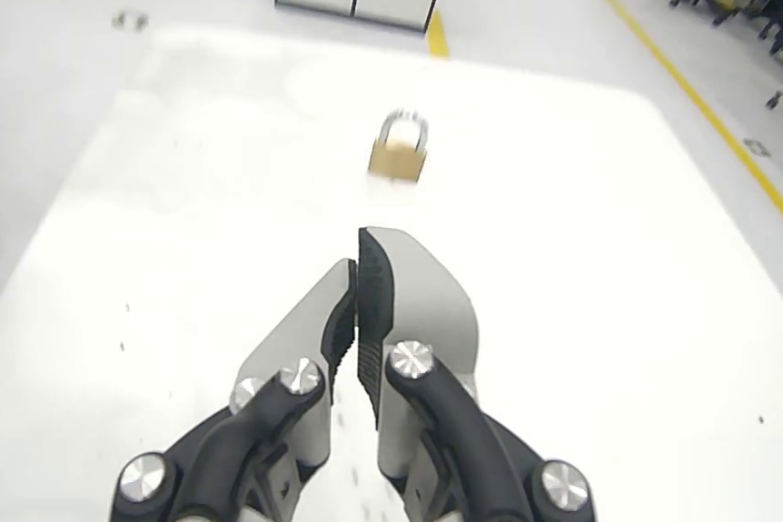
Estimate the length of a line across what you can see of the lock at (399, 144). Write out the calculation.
Real size ≈ 4.1 cm
Opposite edges: (376, 139), (425, 150)
Size in the image = √((425 − 376)² + (150 − 139)²) = 50 px
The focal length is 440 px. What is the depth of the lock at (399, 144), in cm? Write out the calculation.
Distance from the camera = focal length × real size / size in the image = 440 × 4.1 / 50 = 36.1 cm
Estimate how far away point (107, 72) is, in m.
1.537
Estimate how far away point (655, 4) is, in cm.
308.1
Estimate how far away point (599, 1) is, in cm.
286.7
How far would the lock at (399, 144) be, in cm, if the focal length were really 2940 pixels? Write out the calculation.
Distance from the camera = focal length × real size / size in the image = 2940 × 4.1 / 50 = 241.1 cm
